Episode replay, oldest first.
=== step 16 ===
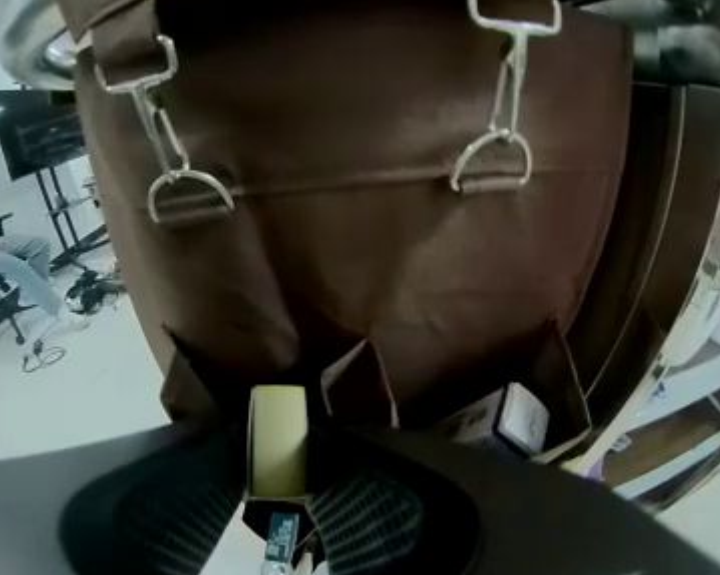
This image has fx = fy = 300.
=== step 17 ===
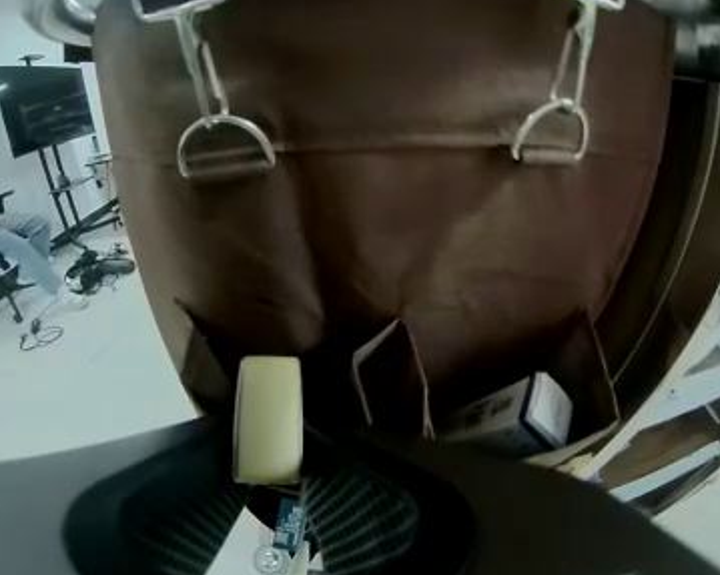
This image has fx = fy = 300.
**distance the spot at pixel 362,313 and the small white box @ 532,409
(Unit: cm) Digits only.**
9.9

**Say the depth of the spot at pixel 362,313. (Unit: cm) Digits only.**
14.7

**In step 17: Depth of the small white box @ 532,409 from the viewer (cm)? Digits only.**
14.6

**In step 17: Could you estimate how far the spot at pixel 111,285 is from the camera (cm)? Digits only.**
161.9

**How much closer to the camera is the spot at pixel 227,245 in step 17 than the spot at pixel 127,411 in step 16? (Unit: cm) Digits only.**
93.9

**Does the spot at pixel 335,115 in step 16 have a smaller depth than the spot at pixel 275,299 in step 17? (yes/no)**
yes

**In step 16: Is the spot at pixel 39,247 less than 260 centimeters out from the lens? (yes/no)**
yes

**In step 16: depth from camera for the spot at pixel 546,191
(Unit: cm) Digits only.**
12.2

